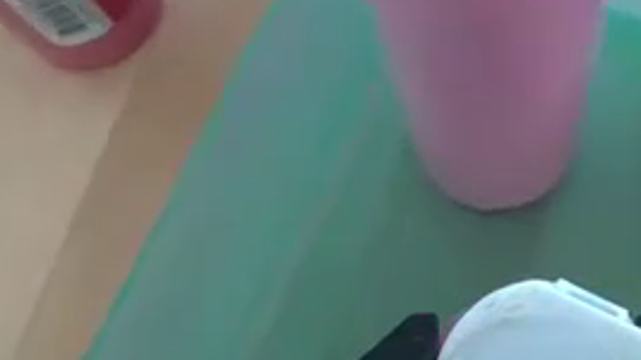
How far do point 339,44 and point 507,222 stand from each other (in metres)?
0.08

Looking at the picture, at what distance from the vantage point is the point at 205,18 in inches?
10.74

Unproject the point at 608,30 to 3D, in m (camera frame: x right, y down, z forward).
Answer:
(0.092, -0.048, 0.238)

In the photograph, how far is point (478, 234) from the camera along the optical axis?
0.737 feet

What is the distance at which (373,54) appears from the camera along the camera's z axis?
25.4 centimetres

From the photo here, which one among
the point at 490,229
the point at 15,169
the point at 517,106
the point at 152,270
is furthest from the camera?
the point at 15,169

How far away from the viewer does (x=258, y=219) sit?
243 mm

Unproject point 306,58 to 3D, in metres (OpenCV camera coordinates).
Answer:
(-0.004, -0.039, 0.259)

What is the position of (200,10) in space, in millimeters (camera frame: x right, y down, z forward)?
(-39, -56, 274)

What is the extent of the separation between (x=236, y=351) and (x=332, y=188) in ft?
0.18

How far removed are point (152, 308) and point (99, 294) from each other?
18 mm

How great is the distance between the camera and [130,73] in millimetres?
271

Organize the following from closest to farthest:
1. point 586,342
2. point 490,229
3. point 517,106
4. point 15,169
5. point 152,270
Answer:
point 586,342 < point 517,106 < point 490,229 < point 152,270 < point 15,169

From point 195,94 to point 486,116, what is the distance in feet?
0.40

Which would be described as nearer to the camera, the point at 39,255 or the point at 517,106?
the point at 517,106

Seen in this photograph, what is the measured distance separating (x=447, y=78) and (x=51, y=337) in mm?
153

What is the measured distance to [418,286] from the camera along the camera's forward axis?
0.734 ft

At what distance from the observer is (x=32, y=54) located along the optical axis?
28.2 cm

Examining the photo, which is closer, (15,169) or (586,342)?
(586,342)

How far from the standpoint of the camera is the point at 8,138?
10.74 inches

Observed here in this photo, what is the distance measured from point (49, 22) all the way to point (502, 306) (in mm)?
198

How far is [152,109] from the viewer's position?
265 mm
